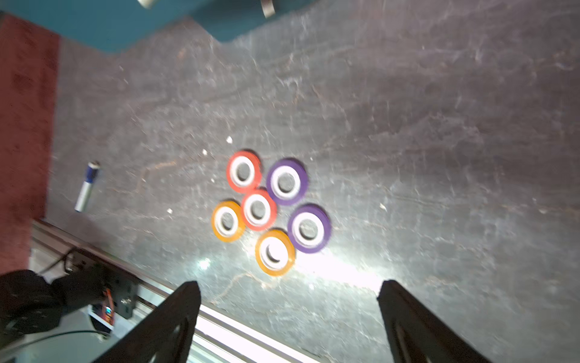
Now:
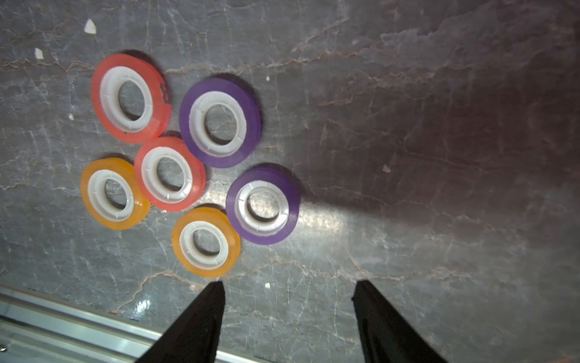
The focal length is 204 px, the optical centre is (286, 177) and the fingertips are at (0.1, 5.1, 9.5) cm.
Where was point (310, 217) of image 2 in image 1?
[337, 236]
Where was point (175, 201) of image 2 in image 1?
[259, 225]
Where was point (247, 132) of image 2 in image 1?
[300, 186]
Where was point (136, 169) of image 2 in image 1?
[241, 207]
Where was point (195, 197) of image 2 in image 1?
[270, 223]
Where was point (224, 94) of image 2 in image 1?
[289, 167]
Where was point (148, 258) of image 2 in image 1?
[238, 263]
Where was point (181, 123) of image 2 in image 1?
[266, 182]
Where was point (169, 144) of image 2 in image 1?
[260, 193]
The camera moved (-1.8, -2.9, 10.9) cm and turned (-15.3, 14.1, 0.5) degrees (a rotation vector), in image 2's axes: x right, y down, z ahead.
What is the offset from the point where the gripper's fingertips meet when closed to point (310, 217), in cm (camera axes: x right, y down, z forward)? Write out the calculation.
In image 1: (337, 236)
Lens distortion: small, but non-square pixels can throw off triangulation
Estimated depth ≈ 15.0 cm
Right of the camera ≈ 1.8 cm
Down from the camera ≈ 2.7 cm
Offset = (right, down, depth) − fingertips = (1.8, 2.7, 15.0) − (0.1, 5.1, 9.5) = (1.7, -2.4, 5.5) cm
Between the fingers? no
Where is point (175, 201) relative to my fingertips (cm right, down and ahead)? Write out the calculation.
In image 1: (259, 225)
Lens distortion: small
Without the rotation = (259, 225) rotated by (15.3, -14.1, -0.5) degrees = (207, 171)
Shift in x = 207 − 175 = 32 px
Pixels from centre = 207 − 286 = -79 px
Depth = (focal length × move right − pixels from centre × move ahead) / shift = (204 × (-1.8) − (-79) × 10.9) / 32 = (-367.2 − (-861.1)) / 32 = 493.9 / 32 = 15.4 cm
Right of the camera = (x − centre x) × depth / focal length = (175 − 286) × 15.4 / 204 = -8.4 cm
Down from the camera = (y − centre y) × depth / focal length = (201 − 177) × 15.4 / 204 = 1.8 cm
Offset = (right, down, depth) − fingertips = (-8.4, 1.8, 15.4) − (0.1, 5.1, 9.5) = (-8.5, -3.3, 5.9) cm
Between the fingers? no
